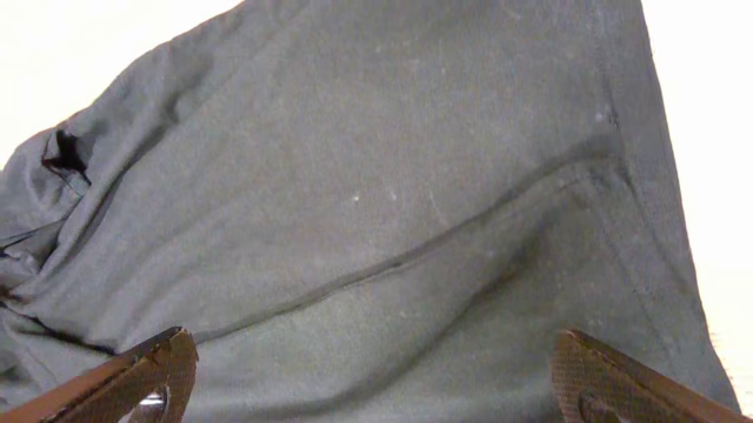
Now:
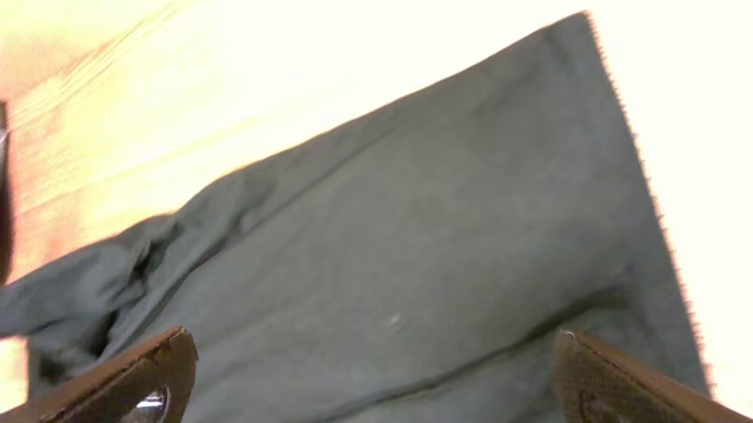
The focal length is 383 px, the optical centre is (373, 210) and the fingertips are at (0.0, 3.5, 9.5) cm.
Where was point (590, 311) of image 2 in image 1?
[566, 167]
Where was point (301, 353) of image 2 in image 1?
[259, 244]
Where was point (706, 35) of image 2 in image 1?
out of view
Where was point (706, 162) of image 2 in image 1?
out of view
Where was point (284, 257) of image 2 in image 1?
[229, 143]
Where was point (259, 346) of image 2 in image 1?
[214, 241]
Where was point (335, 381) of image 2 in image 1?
[298, 270]
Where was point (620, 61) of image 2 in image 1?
out of view
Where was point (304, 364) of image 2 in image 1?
[263, 256]
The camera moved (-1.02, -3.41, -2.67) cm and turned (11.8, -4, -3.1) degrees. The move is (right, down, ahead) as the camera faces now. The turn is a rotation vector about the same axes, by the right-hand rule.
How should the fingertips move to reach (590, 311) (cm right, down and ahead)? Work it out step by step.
Match in image 1: (566, 167)
Lens distortion: small
With the camera's turn undone = (566, 167) rotated by (-11.8, 4, 3.1) degrees = (601, 258)
Shift in y = 258 - 311 = -53 px
Pixels from centre = 258 - 210 = 48 px
Depth = (focal length · move down - pixels from centre · move ahead) / shift = (383 · (-3.41) - 48 · (-2.67)) / (-53) = (-1306.03 - (-128.16)) / (-53) = -1177.87 / (-53) = 22.2 cm
Right of the camera ≈ 12.7 cm
Down from the camera ≈ 6.0 cm
Offset = (right, down, depth) - fingertips = (12.7, 6.0, 22.2) - (0.0, 3.5, 9.5) = (12.7, 2.5, 12.7) cm
Between the fingers? no
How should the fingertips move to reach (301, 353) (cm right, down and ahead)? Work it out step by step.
Match in image 1: (259, 244)
Lens distortion: small
With the camera's turn undone = (259, 244) rotated by (-11.8, 4, 3.1) degrees = (280, 319)
Shift in y = 319 - 353 = -34 px
Pixels from centre = 319 - 210 = 109 px
Depth = (focal length · move down - pixels from centre · move ahead) / shift = (383 · (-3.41) - 109 · (-2.67)) / (-34) = (-1306.03 - (-291.03)) / (-34) = -1015 / (-34) = 29.9 cm
Right of the camera = (x - centre x) · depth / focal length = (301 - 373) · 29.9 / 383 = -5.6 cm
Down from the camera = (y - centre y) · depth / focal length = (353 - 210) · 29.9 / 383 = 11.2 cm
Offset = (right, down, depth) - fingertips = (-5.6, 11.2, 29.9) - (0.0, 3.5, 9.5) = (-5.6, 7.7, 20.4) cm
Between the fingers? no
